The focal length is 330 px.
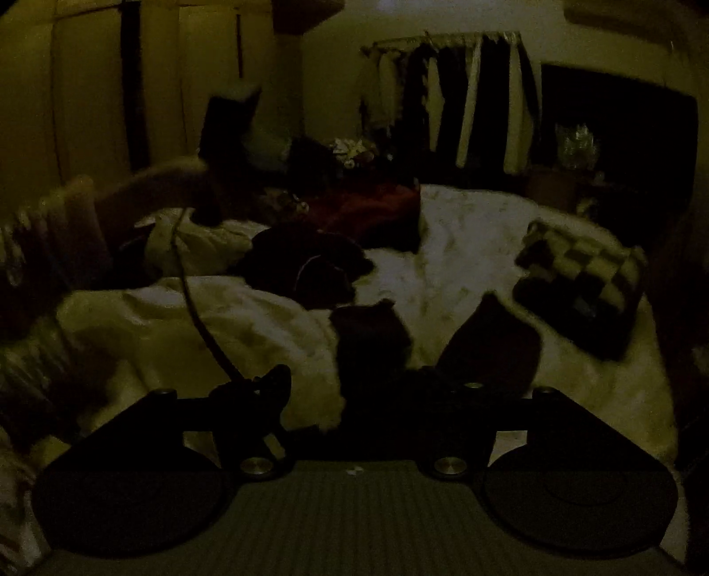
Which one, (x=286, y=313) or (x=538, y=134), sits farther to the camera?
(x=538, y=134)

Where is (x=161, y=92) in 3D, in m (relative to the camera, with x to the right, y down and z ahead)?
(-1.058, -1.085, 1.361)

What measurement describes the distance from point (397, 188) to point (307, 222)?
10.46 inches

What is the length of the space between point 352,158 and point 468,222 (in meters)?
0.422

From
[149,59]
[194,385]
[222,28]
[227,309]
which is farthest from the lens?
[222,28]

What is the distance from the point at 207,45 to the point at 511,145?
6.438ft

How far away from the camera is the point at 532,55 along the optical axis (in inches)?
59.13

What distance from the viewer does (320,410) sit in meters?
0.397

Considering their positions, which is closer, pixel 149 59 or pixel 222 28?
pixel 149 59

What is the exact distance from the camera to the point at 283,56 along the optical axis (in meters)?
2.458

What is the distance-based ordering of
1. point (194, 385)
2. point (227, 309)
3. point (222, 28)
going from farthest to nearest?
point (222, 28) → point (227, 309) → point (194, 385)

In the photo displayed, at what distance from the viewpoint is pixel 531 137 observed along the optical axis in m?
1.694

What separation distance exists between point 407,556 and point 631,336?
632 mm

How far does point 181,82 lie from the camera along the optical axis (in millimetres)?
1444

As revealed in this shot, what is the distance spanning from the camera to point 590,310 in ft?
1.355

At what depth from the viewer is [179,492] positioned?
0.045 m

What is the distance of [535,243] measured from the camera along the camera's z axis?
0.492 m

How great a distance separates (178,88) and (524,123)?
205.2 cm

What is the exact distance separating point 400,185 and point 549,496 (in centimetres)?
92.1

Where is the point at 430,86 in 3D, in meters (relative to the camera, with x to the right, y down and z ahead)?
(0.508, -1.336, 1.843)

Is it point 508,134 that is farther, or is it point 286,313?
point 508,134

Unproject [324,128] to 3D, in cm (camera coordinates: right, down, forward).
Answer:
(-26.1, -143.2, 270.5)

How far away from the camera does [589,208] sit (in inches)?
58.40
